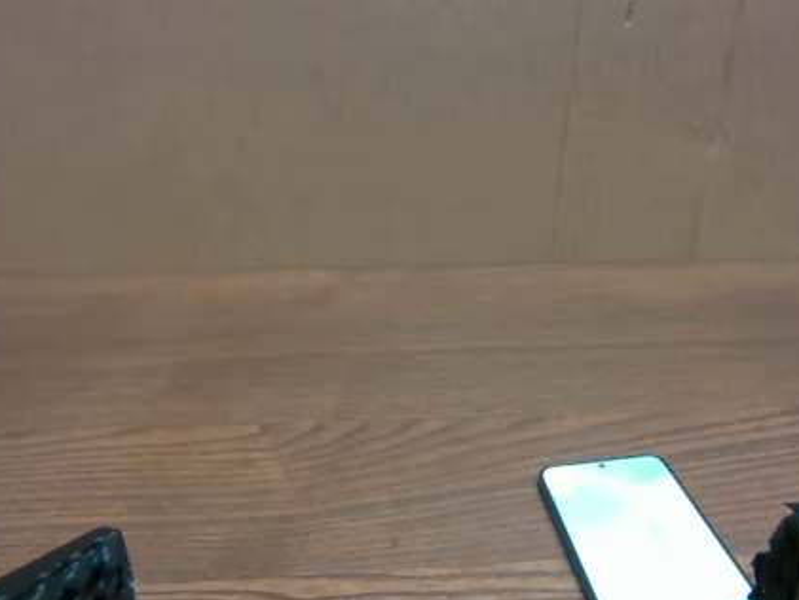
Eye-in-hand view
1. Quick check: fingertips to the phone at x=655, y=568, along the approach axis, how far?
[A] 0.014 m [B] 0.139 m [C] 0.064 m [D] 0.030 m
[B] 0.139 m
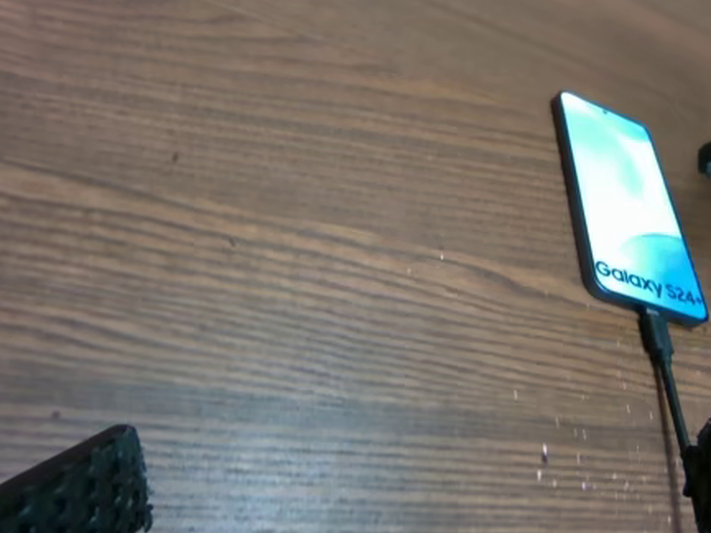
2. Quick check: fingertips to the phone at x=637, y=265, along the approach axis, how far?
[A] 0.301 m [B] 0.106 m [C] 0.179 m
[C] 0.179 m
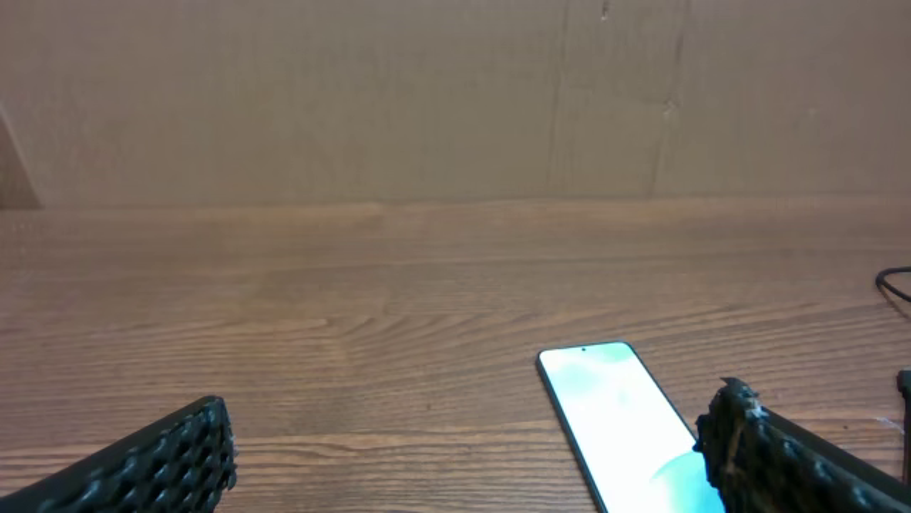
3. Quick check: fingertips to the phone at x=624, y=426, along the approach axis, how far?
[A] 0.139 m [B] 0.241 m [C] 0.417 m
[A] 0.139 m
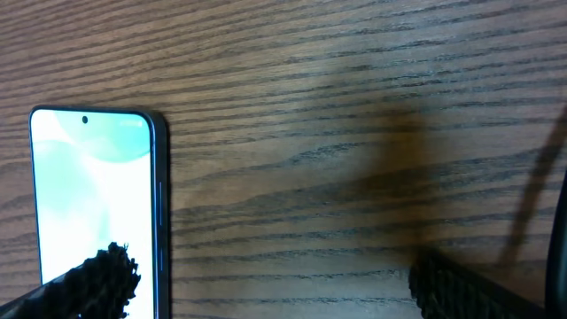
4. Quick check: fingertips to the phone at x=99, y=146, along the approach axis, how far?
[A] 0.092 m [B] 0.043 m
[B] 0.043 m
